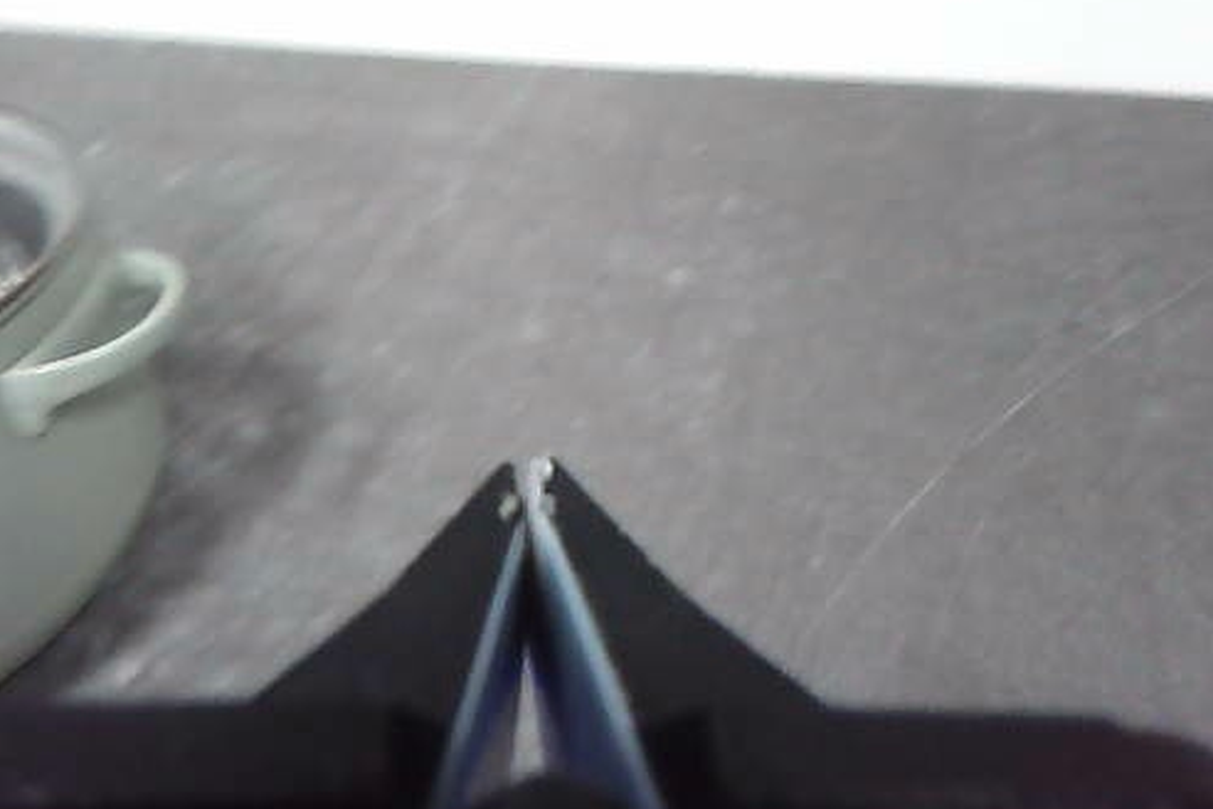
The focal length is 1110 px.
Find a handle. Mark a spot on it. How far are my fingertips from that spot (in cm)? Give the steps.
Where the fingertips would meet: at (528, 489), depth ≈ 13.4 cm
Handle: at (35, 388), depth ≈ 33.1 cm
Ahead = object depth - fingertip depth = 33.1 - 13.4 = 19.7 cm
Right of the fingertips ≈ -14.7 cm
Down from the fingertips ≈ 0.8 cm
Total distance = sqrt(ahead^2 + right^2 + down^2) = sqrt(19.7^2 + (-14.7)^2 + 0.8^2) = 24.6 cm
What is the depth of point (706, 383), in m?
0.503
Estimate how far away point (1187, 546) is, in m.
0.408
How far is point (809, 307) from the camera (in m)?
0.548
